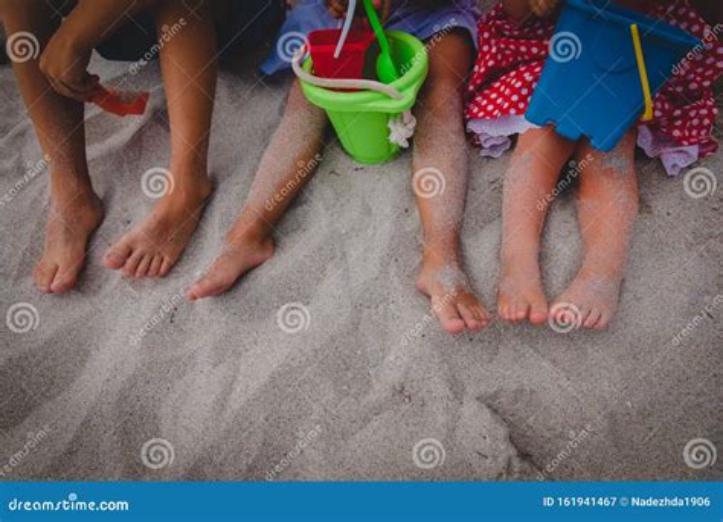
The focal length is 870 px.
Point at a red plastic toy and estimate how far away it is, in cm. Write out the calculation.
Position in the image: (345, 58)
Opposite edges: (311, 55), (368, 49)
Apparent size = √((368 − 311)² + (55 − 49)²) = 57 px
Actual size ≈ 7.5 cm
Depth = focal length × actual size / apparent size = 870 × 7.5 / 57 = 114.5 cm
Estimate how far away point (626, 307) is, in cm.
109.5
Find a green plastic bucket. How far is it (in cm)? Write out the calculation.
Position in the image: (372, 106)
Opposite edges: (340, 141), (423, 45)
Apparent size = √((423 − 340)² + (141 − 45)²) = 127 px
Actual size ≈ 17.2 cm
Depth = focal length × actual size / apparent size = 870 × 17.2 / 127 = 117.8 cm
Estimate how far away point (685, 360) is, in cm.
105.6
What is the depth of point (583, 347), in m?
1.080
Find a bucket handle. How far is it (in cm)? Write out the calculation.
Position in the image: (340, 80)
Opposite edges: (292, 66), (403, 96)
Apparent size = √((403 − 292)² + (96 − 66)²) = 115 px
Actual size ≈ 14.8 cm
Depth = focal length × actual size / apparent size = 870 × 14.8 / 115 = 112.0 cm
